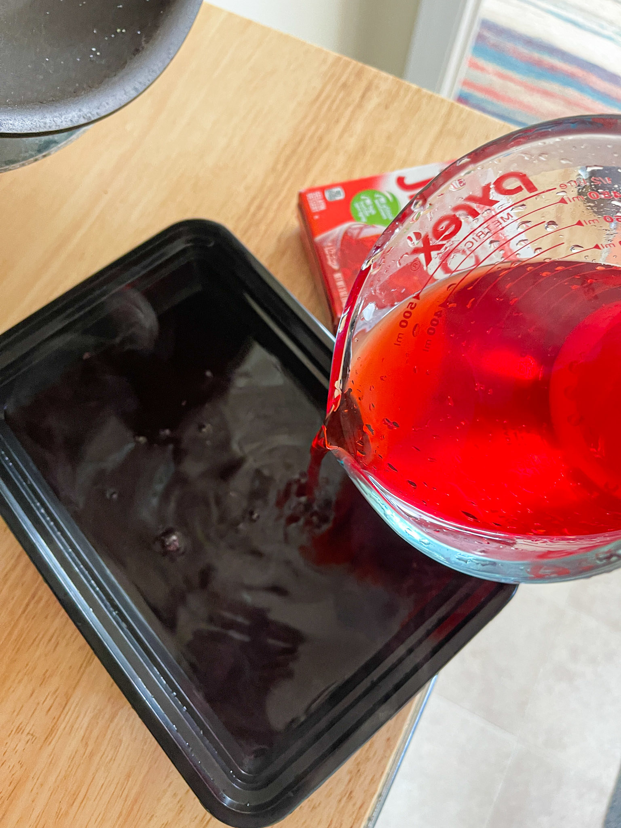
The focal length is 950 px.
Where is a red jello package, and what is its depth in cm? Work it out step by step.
Location: (352, 223)
Edge pixels: (314, 273), (440, 162)
Size in pixels = √((440 - 314)² + (273 - 162)²) = 168 px
Real size ≈ 6.5 cm
Distance from the camera = focal length × real size / size in pixels = 950 × 6.5 / 168 = 36.8 cm
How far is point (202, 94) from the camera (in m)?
0.392
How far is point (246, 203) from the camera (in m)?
0.378
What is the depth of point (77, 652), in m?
0.317
